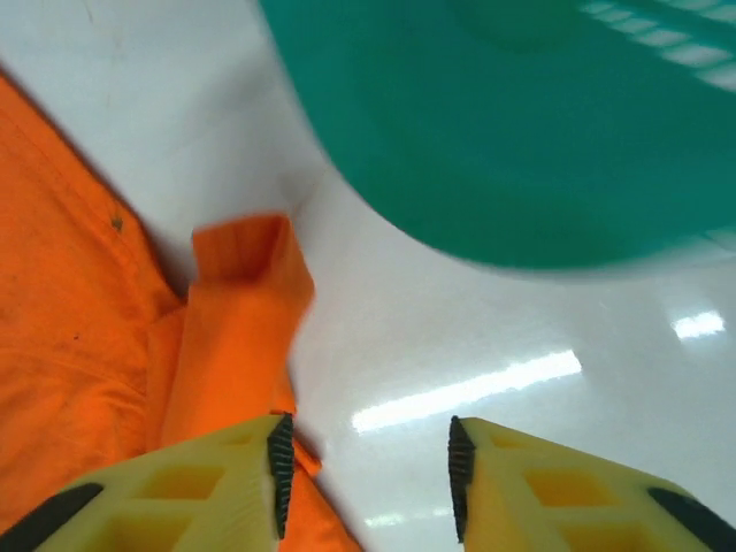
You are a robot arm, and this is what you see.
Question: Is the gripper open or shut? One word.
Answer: Open

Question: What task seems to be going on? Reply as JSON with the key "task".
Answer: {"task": "handling orange fabric, possibly to put it in the green container"}

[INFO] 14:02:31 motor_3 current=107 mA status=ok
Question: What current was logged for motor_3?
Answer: 107 mA

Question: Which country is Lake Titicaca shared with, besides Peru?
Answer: Bolivia

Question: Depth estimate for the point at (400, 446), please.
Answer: 0.221 m

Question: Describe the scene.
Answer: A yellow gripper with dark fingertips hovers over a shiny white surface. Orange fabric lies on the left, and part of a green plastic container with slots is at the upper right. Bright light reflections show on the surface.

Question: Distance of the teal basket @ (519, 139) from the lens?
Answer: 0.146 m

